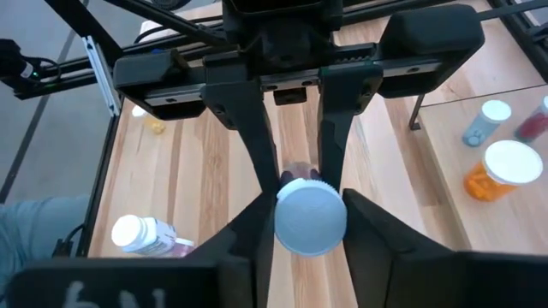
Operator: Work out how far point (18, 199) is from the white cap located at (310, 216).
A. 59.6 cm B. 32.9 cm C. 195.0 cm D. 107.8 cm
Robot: C.
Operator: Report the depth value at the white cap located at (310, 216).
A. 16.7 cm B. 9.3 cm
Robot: B.
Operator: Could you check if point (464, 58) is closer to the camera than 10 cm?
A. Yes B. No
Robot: B.
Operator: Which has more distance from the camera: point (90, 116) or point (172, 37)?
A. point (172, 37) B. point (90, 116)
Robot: B.
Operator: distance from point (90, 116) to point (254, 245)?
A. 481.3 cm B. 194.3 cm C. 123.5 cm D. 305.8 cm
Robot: B.
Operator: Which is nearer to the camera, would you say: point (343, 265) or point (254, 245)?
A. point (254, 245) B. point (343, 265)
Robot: A.
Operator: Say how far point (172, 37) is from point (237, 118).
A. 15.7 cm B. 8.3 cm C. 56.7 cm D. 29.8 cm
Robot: C.
